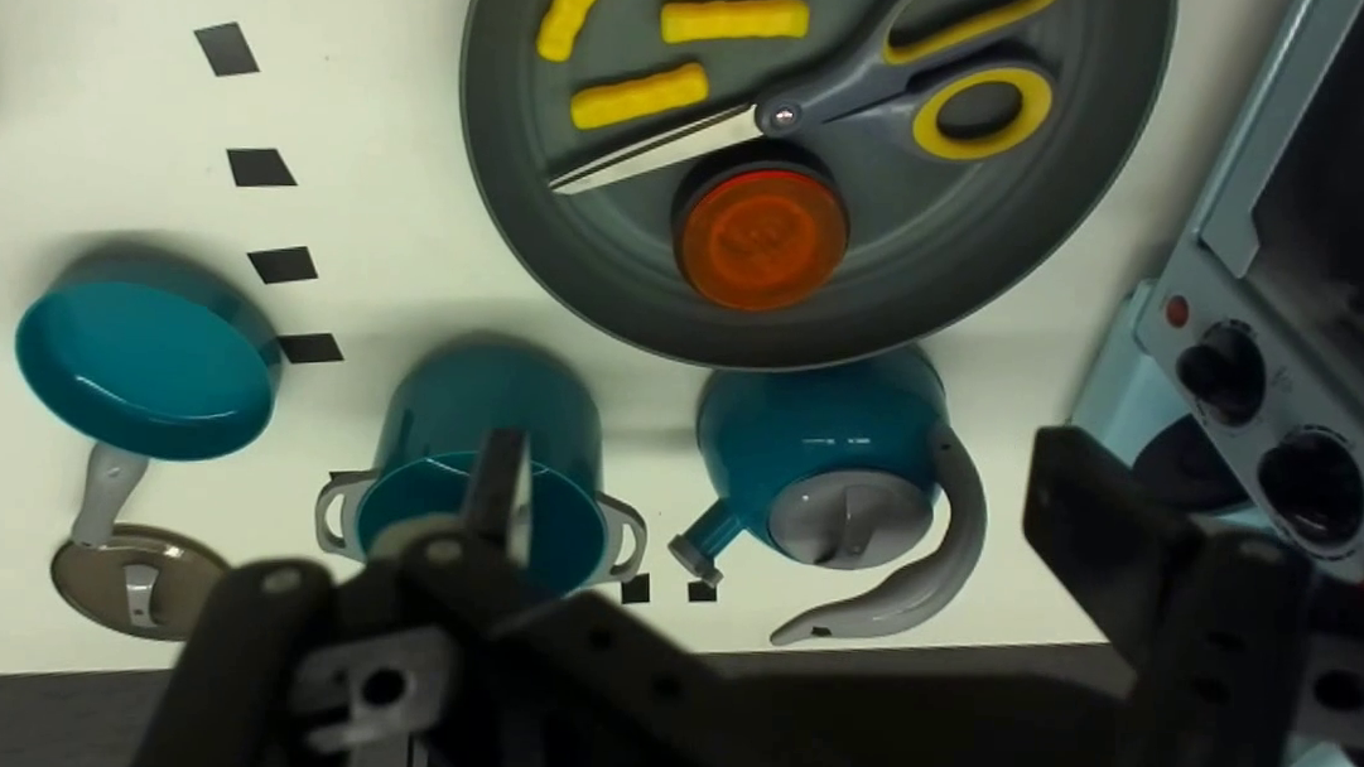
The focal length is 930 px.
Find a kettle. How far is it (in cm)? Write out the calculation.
Location: (834, 452)
Endpoints: (699, 517), (979, 480)
Size in pixels = √((979 − 699)² + (517 − 480)²) = 282 px
True size ≈ 12.5 cm
Depth = focal length × true size / size in pixels = 930 × 12.5 / 282 = 41.2 cm
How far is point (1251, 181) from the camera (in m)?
0.342
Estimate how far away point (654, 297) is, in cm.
40.9
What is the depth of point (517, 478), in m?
0.137
